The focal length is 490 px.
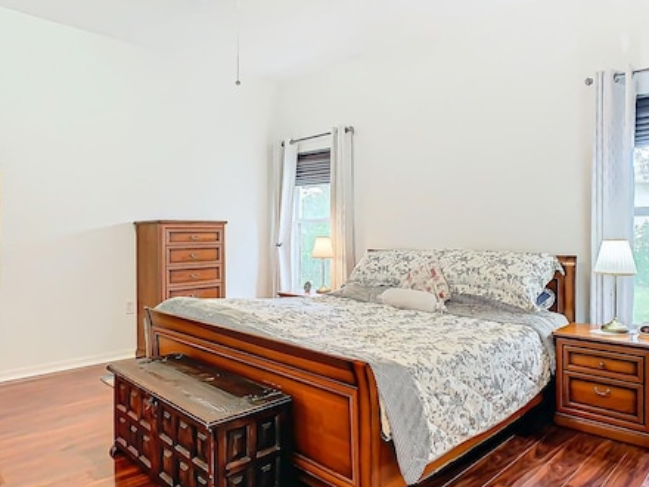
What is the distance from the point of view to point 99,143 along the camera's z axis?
4.45 meters

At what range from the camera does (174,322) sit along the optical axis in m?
3.05

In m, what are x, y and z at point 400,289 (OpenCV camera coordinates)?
(0.55, 0.33, 3.55)

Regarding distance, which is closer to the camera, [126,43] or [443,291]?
[443,291]

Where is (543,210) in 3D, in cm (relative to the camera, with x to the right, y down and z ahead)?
(161, -25, 357)

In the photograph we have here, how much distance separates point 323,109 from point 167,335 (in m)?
3.08

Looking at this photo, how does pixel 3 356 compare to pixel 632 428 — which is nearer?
pixel 632 428

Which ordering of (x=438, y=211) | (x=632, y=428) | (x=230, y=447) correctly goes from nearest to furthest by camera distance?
(x=230, y=447) < (x=632, y=428) < (x=438, y=211)

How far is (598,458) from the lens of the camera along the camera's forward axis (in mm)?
2540

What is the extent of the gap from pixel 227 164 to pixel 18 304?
2403 mm

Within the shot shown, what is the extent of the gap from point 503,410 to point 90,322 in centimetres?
353

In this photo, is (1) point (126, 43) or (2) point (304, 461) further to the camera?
(1) point (126, 43)

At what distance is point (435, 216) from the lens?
13.9 ft

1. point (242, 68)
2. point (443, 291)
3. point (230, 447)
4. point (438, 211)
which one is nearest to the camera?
point (230, 447)

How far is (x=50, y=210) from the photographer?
418 centimetres

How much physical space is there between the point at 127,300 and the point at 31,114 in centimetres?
177

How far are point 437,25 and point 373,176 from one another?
4.68 feet

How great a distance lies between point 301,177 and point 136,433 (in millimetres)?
3586

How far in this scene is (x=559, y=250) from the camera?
3.49m

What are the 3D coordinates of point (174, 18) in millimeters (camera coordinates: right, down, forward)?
(-1213, -1829, 4007)

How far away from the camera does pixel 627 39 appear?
126 inches

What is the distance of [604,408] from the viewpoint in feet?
9.11

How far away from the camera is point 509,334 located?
8.90 feet
